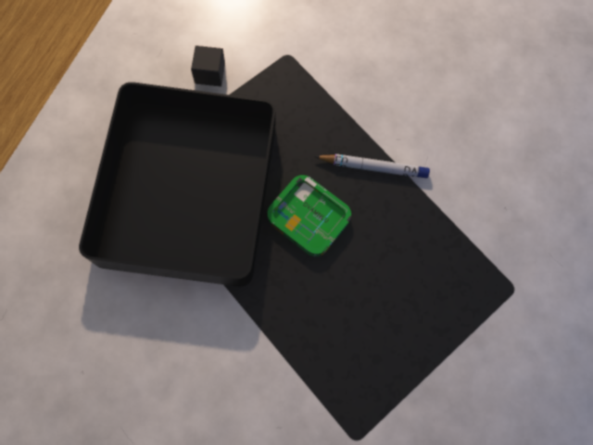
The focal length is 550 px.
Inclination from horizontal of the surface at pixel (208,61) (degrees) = 0 degrees
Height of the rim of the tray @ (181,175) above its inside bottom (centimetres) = 4.5 centimetres
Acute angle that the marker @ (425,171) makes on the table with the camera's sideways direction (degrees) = 8 degrees
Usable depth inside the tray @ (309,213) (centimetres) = 0.8 centimetres
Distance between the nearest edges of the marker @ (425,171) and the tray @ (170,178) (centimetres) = 5.4 centimetres
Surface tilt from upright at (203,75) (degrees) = 1 degree
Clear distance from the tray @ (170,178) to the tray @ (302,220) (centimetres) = 0.7 centimetres
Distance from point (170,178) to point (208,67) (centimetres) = 14.8 centimetres
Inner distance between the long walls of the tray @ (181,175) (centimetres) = 18.6 centimetres
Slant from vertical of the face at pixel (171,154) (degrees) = 90 degrees
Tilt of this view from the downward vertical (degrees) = 17 degrees
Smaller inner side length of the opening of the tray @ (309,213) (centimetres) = 6.2 centimetres
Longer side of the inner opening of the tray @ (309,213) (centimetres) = 7.3 centimetres
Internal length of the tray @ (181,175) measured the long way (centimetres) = 21.7 centimetres
